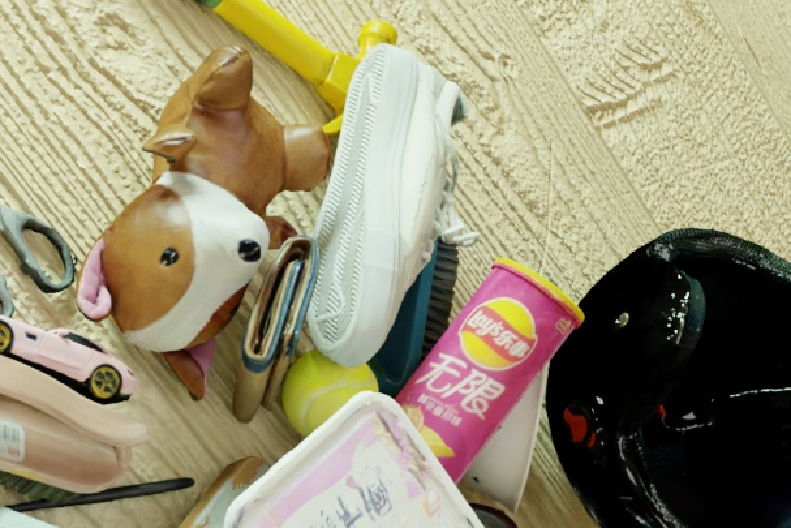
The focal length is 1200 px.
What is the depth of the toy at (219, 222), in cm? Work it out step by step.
Edge pixels: (244, 49), (91, 320)
Actual span ≈ 19.5 cm
Apparent span = √((244 − 91)² + (320 − 49)²) = 311 px
Distance = focal length × actual span ÷ apparent span = 1200 × 19.5 ÷ 311 = 75.2 cm
